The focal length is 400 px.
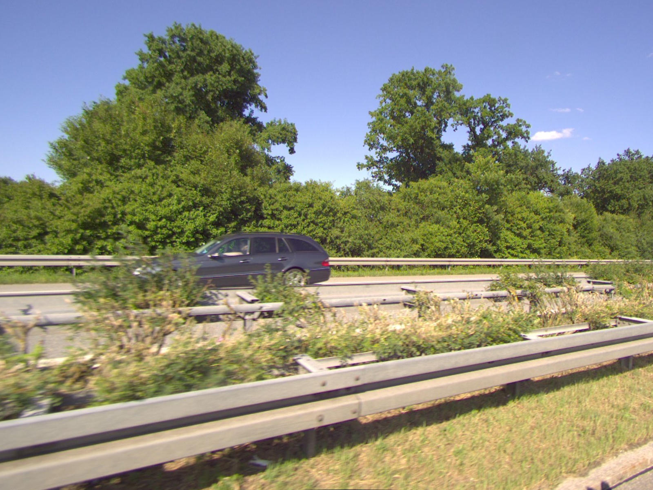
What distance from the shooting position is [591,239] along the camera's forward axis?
31.1 metres

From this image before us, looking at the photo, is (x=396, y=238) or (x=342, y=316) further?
(x=396, y=238)

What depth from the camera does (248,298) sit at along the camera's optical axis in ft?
11.9

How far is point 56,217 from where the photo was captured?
15.1 meters

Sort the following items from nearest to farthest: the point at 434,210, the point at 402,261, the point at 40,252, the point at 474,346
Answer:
the point at 474,346
the point at 402,261
the point at 40,252
the point at 434,210

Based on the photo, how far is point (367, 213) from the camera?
22.1m

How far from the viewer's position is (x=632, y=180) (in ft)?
167

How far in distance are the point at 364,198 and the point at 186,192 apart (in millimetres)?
9255

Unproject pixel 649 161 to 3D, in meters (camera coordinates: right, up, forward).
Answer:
(45.18, 11.28, 53.49)

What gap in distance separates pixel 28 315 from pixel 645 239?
146ft

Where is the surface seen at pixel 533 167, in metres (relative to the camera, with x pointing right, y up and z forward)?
(23.69, 8.51, 44.57)

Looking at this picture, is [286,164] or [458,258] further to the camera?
[286,164]

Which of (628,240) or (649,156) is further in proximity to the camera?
(649,156)

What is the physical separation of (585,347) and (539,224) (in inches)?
1082

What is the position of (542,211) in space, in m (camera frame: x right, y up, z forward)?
(15.34, 2.27, 27.57)

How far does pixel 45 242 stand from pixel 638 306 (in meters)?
16.7

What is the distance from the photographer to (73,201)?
15698 millimetres

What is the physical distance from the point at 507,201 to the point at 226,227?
18962 mm

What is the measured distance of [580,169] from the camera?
57.9 metres

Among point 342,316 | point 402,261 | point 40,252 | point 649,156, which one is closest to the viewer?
point 342,316

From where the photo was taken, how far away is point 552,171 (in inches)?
1859

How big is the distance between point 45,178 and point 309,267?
12.4 meters

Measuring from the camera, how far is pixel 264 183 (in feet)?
68.1
